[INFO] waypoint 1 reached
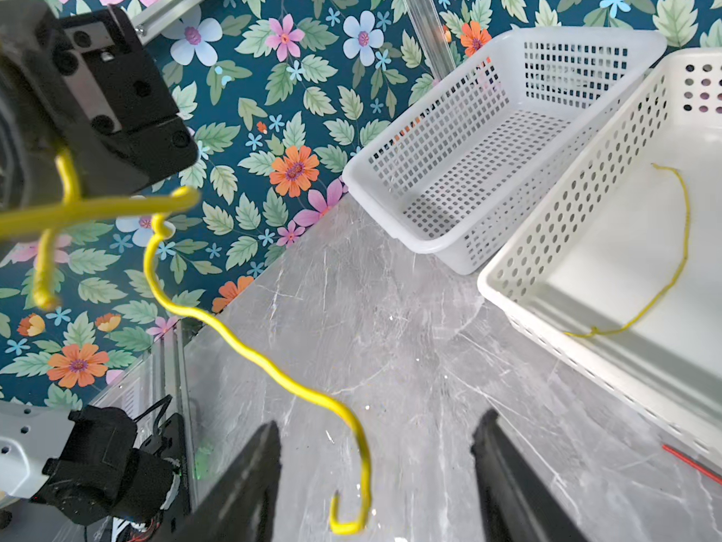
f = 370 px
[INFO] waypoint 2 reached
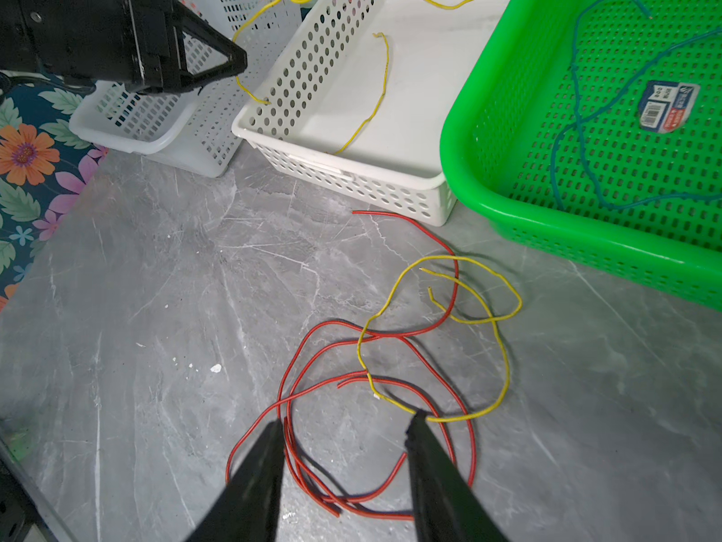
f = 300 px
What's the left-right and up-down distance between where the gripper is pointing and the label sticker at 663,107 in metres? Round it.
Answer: 0.28 to the right, 0.08 up
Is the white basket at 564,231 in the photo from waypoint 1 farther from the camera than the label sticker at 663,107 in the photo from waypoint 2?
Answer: Yep
